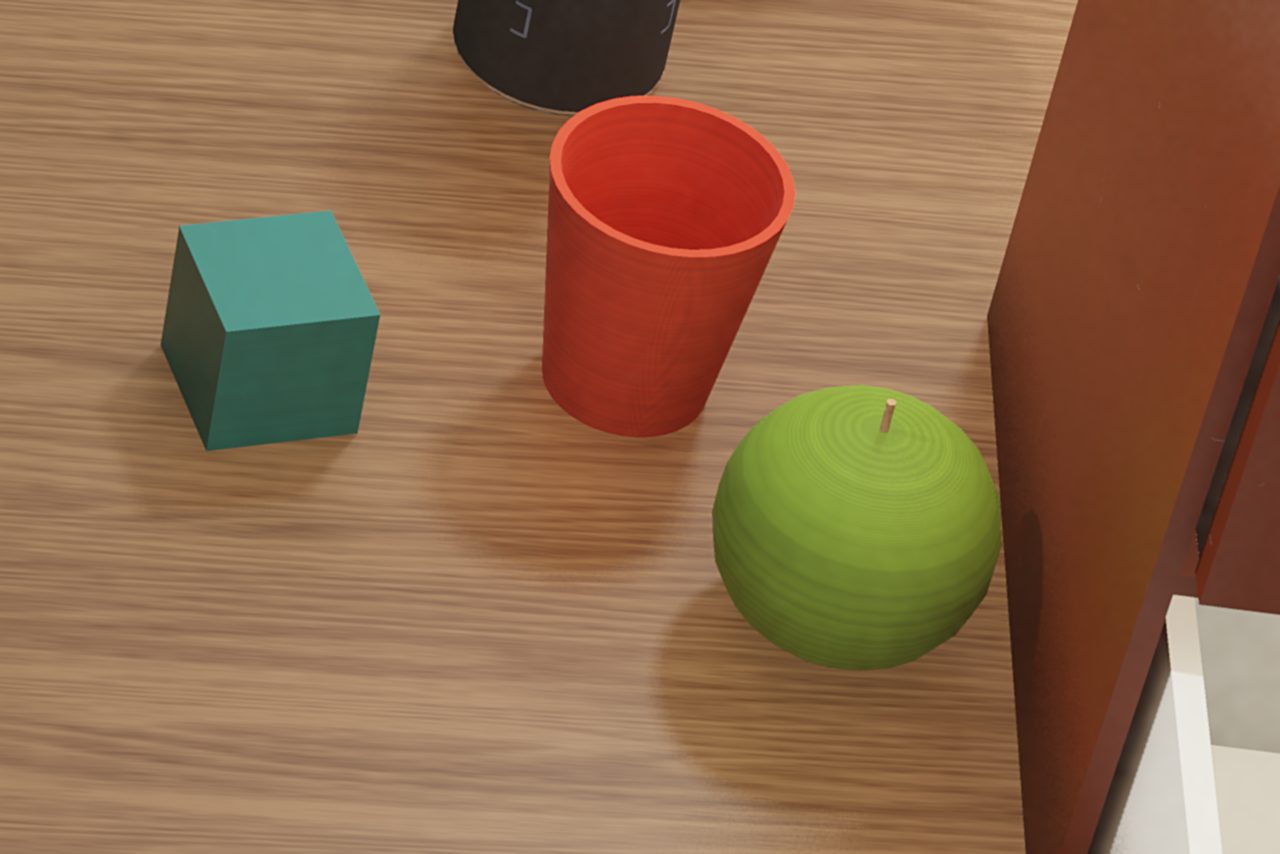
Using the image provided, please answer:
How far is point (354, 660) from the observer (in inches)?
58.81

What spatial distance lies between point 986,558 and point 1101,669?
0.284 feet

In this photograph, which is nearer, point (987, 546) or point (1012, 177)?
point (987, 546)

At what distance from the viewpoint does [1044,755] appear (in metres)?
1.476

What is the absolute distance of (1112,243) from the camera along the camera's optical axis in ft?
4.841

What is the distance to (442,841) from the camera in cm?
145.0

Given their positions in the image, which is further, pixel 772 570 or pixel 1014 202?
pixel 1014 202

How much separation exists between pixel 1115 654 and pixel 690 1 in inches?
15.65

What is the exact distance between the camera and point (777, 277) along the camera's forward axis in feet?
5.394

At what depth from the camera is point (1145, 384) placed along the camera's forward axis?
141.0 cm

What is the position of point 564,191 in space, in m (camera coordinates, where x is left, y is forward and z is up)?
(0.021, 1.534, 0.065)

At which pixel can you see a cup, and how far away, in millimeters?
(653, 257), 1523 millimeters

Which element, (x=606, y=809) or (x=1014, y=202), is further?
(x=1014, y=202)

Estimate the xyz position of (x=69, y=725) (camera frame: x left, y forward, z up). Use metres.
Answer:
(0.149, 1.457, -0.078)

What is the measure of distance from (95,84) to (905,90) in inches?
9.97

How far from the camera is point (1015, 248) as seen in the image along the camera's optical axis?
1.616 metres

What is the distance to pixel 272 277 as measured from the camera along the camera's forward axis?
5.037 ft

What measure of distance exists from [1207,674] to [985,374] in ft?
0.538
